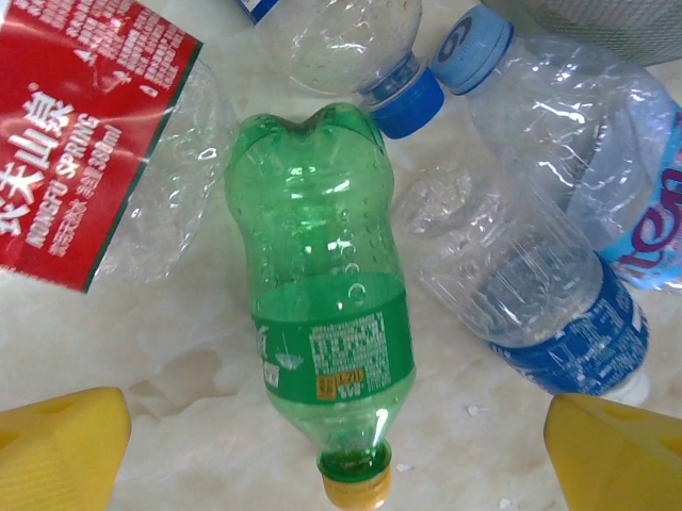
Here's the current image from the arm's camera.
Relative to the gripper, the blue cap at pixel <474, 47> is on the right.
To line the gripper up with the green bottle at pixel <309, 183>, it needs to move 0.9 centimeters left.
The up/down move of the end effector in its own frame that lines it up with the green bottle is 3.4 centimeters up.
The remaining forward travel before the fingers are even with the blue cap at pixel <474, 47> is 11.5 centimeters.
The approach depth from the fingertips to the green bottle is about 6.6 centimeters.
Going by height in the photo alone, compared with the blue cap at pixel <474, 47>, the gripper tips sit lower.
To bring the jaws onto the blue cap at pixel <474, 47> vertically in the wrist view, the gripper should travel 7.5 centimeters up.
